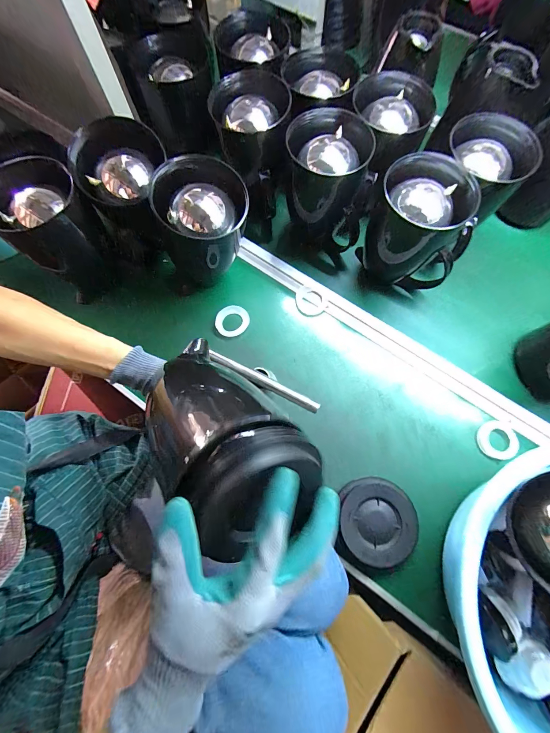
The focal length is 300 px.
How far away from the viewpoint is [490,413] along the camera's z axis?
0.507 metres

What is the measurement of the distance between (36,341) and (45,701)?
1.259 feet

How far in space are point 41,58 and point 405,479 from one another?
3.106ft

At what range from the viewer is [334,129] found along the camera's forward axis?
0.465 metres

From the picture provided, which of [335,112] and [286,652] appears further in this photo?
[335,112]

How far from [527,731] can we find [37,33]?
1.174 meters

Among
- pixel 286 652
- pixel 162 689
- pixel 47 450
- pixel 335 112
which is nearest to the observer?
pixel 162 689

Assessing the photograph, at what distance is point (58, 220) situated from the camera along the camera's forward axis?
418mm

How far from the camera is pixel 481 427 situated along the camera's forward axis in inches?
19.61

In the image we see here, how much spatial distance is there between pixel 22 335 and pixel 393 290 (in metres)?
0.576

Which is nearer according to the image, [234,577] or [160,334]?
[234,577]

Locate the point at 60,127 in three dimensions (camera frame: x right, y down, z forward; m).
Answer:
(-0.495, -0.551, 0.690)

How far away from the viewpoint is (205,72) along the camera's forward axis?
1.636ft

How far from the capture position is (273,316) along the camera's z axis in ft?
1.847

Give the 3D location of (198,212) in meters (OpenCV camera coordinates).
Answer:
(-0.109, -0.219, 0.426)

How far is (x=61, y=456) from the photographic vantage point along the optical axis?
0.377 m

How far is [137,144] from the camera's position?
44.7cm

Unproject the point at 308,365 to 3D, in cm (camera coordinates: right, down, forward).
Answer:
(5.8, -0.1, 52.5)

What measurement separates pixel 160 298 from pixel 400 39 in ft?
2.068

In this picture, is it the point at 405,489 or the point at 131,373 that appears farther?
the point at 405,489

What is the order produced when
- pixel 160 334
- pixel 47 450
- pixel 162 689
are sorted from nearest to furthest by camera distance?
1. pixel 162 689
2. pixel 47 450
3. pixel 160 334

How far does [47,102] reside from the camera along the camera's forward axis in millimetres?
635

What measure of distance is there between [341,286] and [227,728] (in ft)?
2.061
